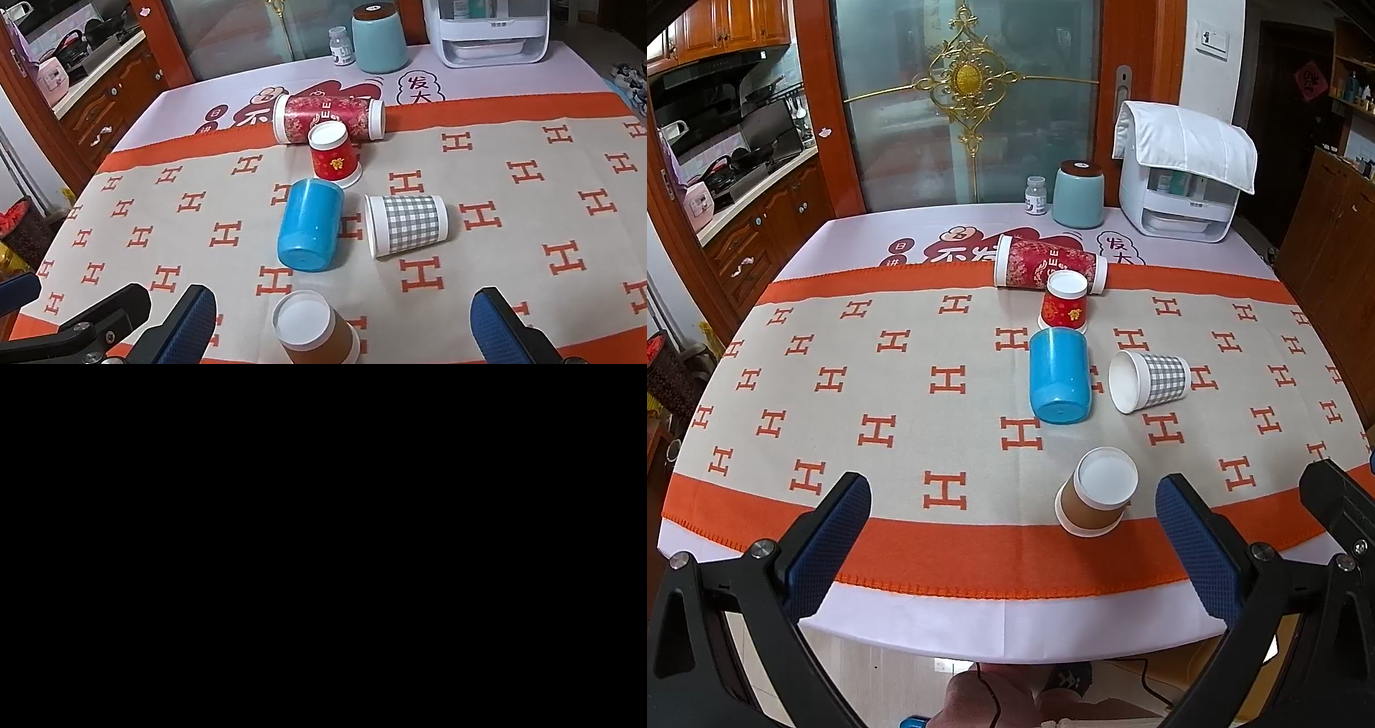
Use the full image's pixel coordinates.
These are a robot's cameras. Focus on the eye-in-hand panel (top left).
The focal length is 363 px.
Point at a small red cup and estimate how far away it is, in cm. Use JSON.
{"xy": [335, 153], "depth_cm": 52.1}
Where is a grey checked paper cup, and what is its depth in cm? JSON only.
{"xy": [406, 227], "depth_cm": 41.3}
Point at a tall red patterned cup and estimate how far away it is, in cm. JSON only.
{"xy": [326, 112], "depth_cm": 58.9}
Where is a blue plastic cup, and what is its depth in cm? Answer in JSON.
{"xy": [310, 227], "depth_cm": 43.9}
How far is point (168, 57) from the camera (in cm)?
96.9
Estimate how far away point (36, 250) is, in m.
1.26
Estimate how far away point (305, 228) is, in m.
0.44
